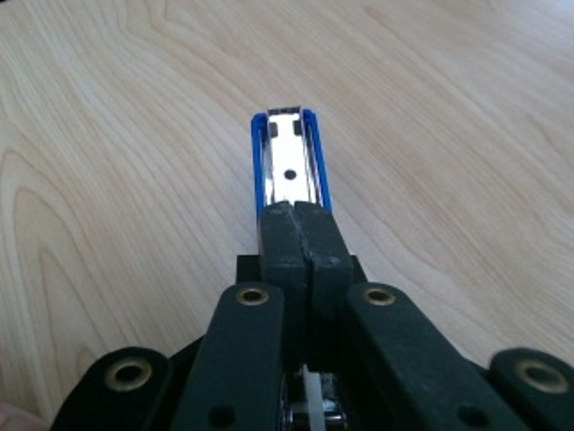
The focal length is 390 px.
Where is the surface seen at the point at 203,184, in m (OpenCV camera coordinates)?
(-0.039, -0.014, 0.178)

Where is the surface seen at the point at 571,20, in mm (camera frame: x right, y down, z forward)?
(163, -112, 235)

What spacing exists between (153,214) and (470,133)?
15.3 cm

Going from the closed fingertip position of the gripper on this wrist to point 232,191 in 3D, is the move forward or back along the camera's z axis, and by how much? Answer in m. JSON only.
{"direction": "forward", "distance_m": 0.063}

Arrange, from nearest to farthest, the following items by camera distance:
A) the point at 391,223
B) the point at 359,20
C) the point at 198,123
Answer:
the point at 391,223, the point at 198,123, the point at 359,20

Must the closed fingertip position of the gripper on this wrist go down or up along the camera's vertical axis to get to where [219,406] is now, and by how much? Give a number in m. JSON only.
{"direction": "down", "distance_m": 0.017}

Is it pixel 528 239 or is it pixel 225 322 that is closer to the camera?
pixel 225 322

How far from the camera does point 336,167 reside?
0.597 feet

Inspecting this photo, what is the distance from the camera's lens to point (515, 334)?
0.469ft

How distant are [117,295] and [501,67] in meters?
0.223

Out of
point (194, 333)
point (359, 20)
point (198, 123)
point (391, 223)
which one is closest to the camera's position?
point (194, 333)

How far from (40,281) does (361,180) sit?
0.144 meters

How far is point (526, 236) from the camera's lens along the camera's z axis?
0.163 meters

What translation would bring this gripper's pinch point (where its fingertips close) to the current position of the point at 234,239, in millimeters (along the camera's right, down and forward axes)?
(-24, 4, 50)

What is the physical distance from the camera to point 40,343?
0.141m

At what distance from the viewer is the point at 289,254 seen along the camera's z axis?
0.082 metres

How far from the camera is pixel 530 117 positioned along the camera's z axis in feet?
0.645

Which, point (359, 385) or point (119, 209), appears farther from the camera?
point (119, 209)

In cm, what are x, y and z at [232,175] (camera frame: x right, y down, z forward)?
(-2.6, -1.9, 18.1)

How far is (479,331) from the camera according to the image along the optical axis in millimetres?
144

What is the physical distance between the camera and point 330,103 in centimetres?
20.3

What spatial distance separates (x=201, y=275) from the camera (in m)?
0.155

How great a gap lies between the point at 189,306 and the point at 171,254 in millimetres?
24

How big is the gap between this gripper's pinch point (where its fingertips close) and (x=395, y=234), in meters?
0.067

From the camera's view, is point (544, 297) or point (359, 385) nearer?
point (359, 385)

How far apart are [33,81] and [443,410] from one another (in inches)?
10.18

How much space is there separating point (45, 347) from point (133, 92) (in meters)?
0.137
